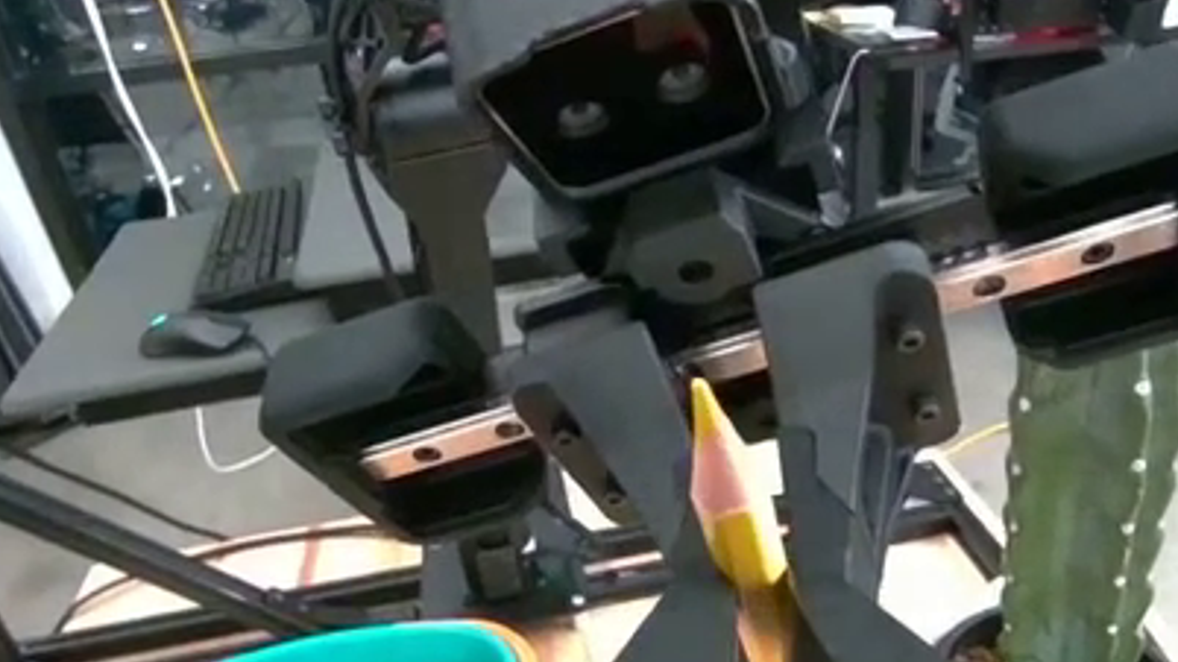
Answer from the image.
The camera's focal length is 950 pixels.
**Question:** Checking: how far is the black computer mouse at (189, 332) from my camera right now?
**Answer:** roughly 104.1 cm

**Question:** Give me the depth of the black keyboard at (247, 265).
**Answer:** roughly 119.5 cm

